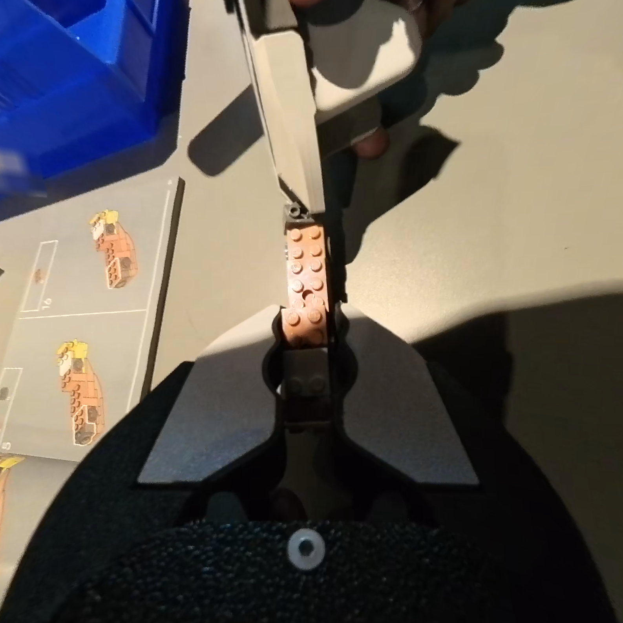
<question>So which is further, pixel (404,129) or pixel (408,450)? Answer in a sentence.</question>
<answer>Between pixel (404,129) and pixel (408,450), the more distant from the lens is pixel (404,129).</answer>
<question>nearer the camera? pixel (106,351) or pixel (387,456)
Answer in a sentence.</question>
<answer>Looking at pixel (106,351) and pixel (387,456), the camera sits closer to pixel (387,456).</answer>
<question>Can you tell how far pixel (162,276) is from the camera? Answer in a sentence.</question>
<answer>The distance between the lens and pixel (162,276) is 7.6 in.</answer>
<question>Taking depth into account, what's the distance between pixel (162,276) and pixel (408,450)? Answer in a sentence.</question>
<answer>Pixel (162,276) and pixel (408,450) sit about 7.0 in from each other.</answer>
